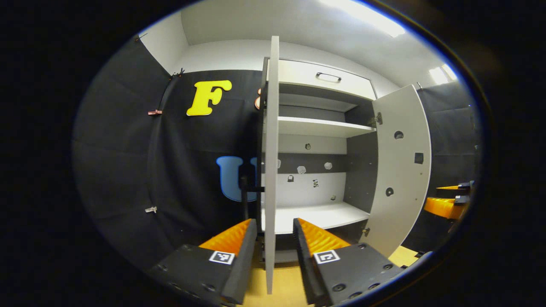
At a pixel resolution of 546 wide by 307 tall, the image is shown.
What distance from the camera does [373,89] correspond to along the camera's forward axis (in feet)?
1.56

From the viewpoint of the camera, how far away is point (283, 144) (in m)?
0.73

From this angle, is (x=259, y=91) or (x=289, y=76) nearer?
(x=289, y=76)

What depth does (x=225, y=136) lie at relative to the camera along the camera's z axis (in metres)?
0.77

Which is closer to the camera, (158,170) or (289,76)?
(289,76)

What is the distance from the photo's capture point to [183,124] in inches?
28.18

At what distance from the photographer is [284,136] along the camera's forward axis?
728 mm

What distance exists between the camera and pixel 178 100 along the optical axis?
2.291 feet

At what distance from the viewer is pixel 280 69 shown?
43.6 cm

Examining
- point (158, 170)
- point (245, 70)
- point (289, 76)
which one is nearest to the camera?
point (289, 76)

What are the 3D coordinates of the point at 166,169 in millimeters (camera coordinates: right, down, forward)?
(-722, 102, 692)

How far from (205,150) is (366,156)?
888 millimetres

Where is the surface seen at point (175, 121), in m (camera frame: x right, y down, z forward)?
(-0.654, -0.259, 0.702)

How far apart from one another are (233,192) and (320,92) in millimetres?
755

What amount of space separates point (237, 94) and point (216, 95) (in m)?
0.14

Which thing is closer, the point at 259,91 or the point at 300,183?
the point at 300,183

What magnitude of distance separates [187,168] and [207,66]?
890 mm

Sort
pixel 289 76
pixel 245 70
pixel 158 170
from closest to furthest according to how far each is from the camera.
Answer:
pixel 289 76 < pixel 158 170 < pixel 245 70

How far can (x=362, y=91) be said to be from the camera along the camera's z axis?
1.546 ft

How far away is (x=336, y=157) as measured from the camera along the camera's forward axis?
769 millimetres

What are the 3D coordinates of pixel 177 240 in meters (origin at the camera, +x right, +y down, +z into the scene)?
(-0.778, 0.752, 0.663)

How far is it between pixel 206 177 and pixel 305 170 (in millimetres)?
578

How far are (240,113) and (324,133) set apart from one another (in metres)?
0.51
